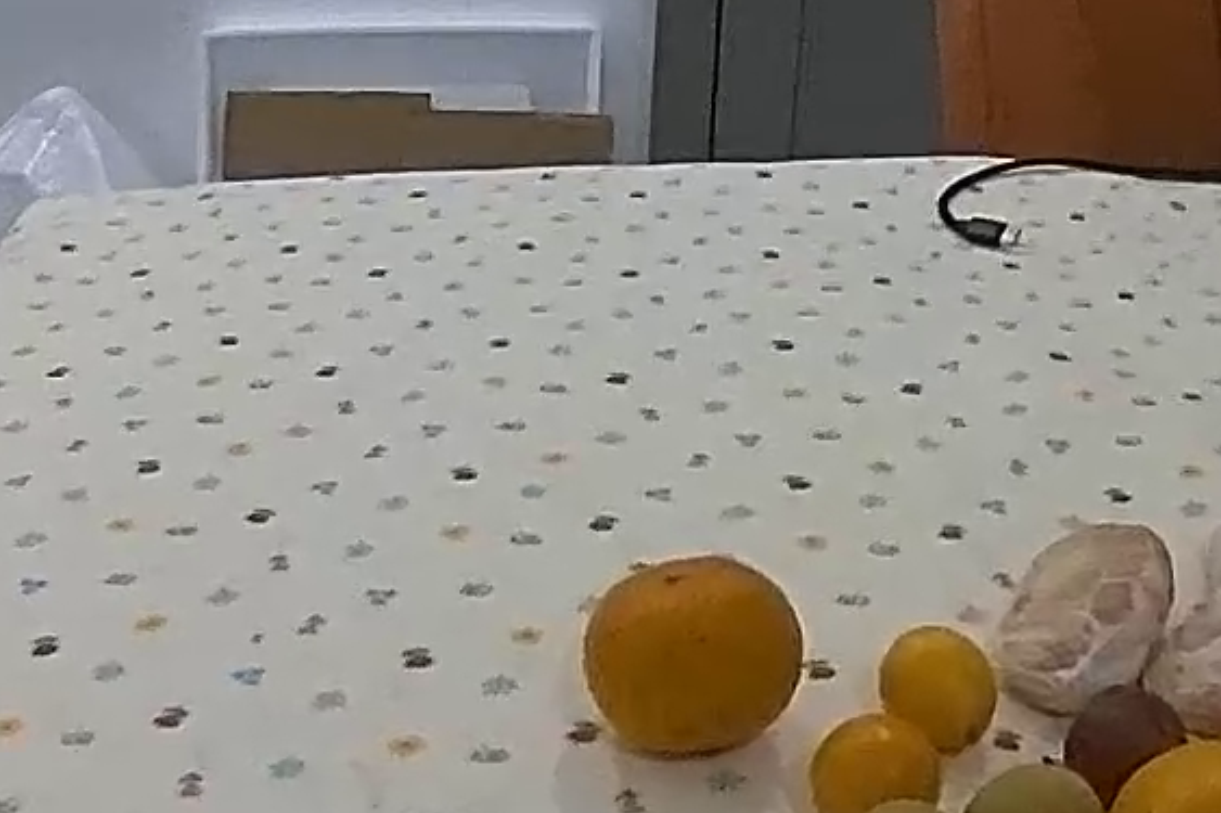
- After mirroring the image left-to-right, would the dark brown fruit at column 1130, row 707 sit to the right or left of the big orange at column 697, row 649?
= left
- Suppose the big orange at column 697, row 649 is to be moved into the dark brown fruit at column 1130, row 707's column of the photo. Is the needed shift toward the right?
= yes
